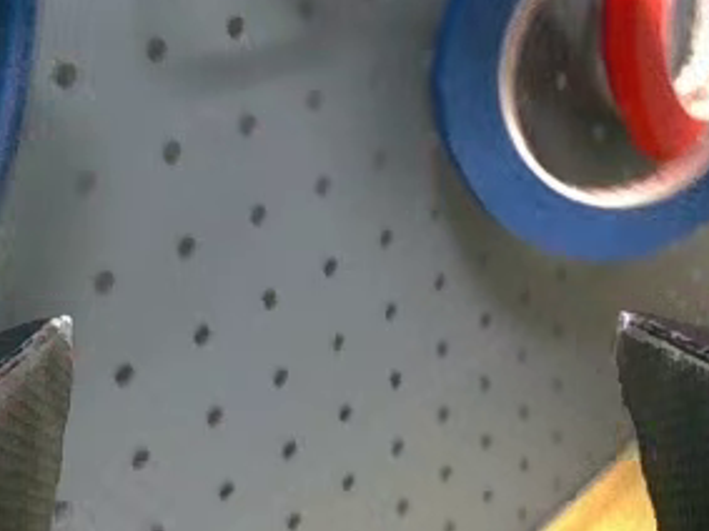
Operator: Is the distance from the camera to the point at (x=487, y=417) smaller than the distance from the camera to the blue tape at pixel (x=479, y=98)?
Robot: no
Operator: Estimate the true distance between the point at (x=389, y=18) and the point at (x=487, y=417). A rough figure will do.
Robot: 6 in
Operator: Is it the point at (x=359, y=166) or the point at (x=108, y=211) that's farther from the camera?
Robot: the point at (x=359, y=166)
